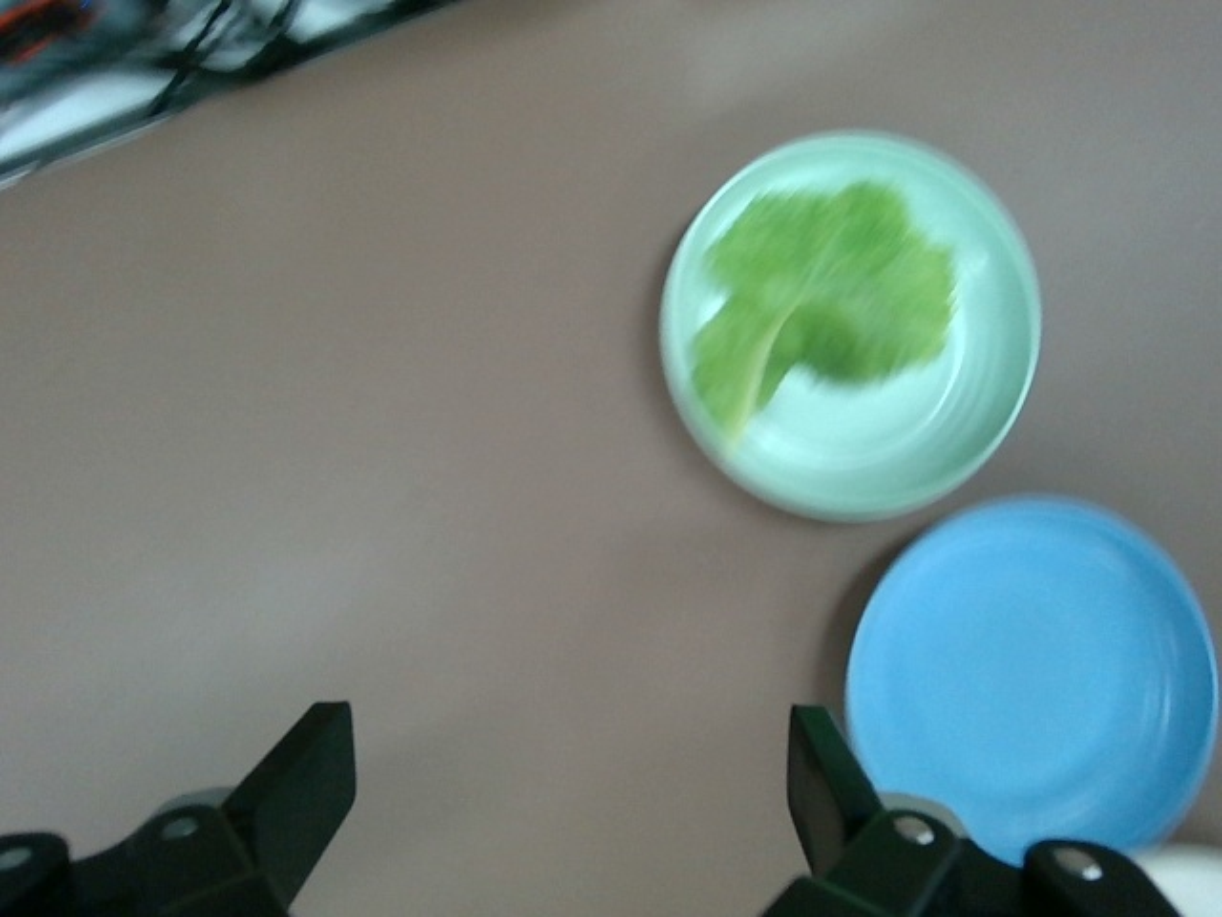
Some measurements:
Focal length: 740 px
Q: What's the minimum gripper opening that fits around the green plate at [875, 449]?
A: Probably around 7.9 inches.
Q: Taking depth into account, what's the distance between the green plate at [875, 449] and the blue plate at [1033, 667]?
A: Close to 5.8 inches.
